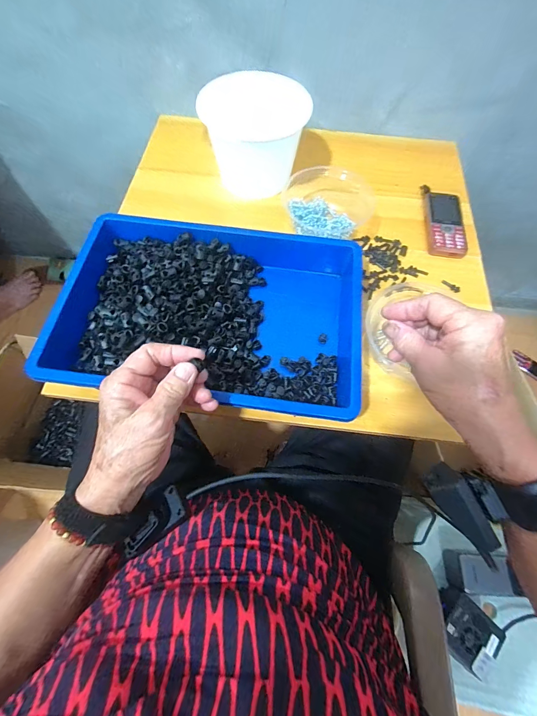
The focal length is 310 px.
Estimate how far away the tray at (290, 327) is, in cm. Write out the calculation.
Edges: (25, 361), (361, 402)
Physical span across the line of sight ≈ 45.2 cm
Span in the image = √((361 − 25)² + (402 − 361)²) = 338 px
Distance from the camera = focal length × physical span ÷ span in the image = 310 × 45.2 ÷ 338 = 41.5 cm
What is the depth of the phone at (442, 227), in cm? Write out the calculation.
Edges: (442, 193), (448, 257)
Physical span across the line of sight ≈ 10.5 cm
Span in the image = √((448 − 442)² + (257 − 193)²) = 64 px
Distance from the camera = focal length × physical span ÷ span in the image = 310 × 10.5 ÷ 64 = 50.9 cm
